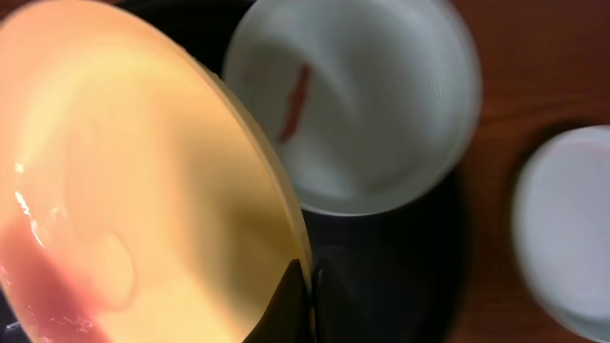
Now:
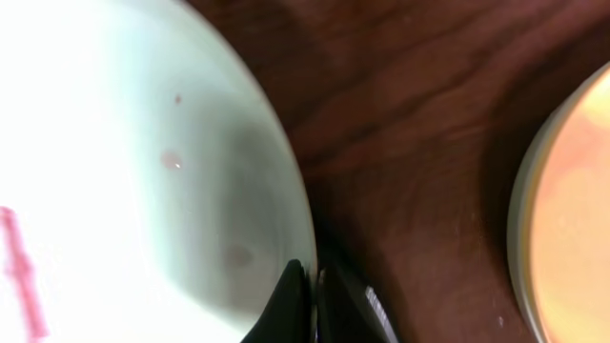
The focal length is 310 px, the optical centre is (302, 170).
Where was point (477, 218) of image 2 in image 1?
[504, 187]
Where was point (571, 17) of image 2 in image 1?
[568, 115]
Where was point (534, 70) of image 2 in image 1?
[546, 131]
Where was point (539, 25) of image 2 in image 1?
[554, 113]
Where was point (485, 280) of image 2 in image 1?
[500, 218]
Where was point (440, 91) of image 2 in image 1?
[504, 123]
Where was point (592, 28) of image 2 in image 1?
[575, 124]
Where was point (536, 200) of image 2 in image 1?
[533, 188]
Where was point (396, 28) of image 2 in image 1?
[493, 86]
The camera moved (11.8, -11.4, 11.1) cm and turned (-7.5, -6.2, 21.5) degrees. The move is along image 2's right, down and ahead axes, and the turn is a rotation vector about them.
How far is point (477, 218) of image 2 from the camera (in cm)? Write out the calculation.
Same point in image 1: (504, 187)
Lens distortion: small
Without the rotation = (504, 187) rotated by (7.5, 6.2, -21.5) degrees = (543, 57)
Parallax in y = 57 - 218 = -161 px
Pixels from centre = 57 - 170 = -113 px
Depth = (focal length * move down - pixels from centre * move ahead) / parallax = (310 * (-11.4) - (-113) * 11.1) / (-161) = (-3534 - (-1254.3)) / (-161) = -2279.7 / (-161) = 14.2 cm
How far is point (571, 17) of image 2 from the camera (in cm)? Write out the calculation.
Same point in image 1: (568, 115)
Lens distortion: small
Without the rotation = (568, 115) rotated by (7.5, 6.2, -21.5) degrees = (595, -54)
Parallax in y = -54 - 17 = -71 px
Pixels from centre = -54 - 170 = -224 px
Depth = (focal length * move down - pixels from centre * move ahead) / parallax = (310 * (-11.4) - (-224) * 11.1) / (-71) = (-3534 - (-2486.4)) / (-71) = -1047.6 / (-71) = 14.8 cm
